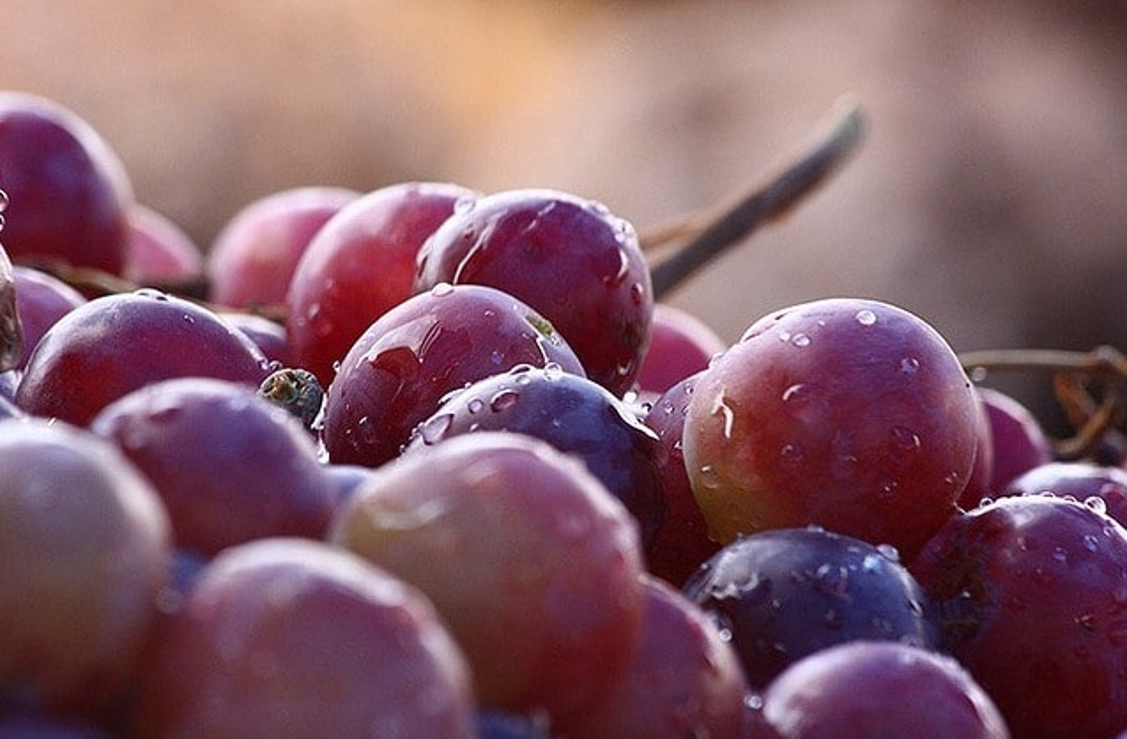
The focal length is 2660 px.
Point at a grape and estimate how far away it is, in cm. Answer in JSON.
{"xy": [510, 566], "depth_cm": 16.5}
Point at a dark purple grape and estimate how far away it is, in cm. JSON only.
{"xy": [563, 428], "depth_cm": 20.0}
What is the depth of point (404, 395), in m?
0.21
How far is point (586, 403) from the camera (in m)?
0.20
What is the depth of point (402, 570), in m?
0.17
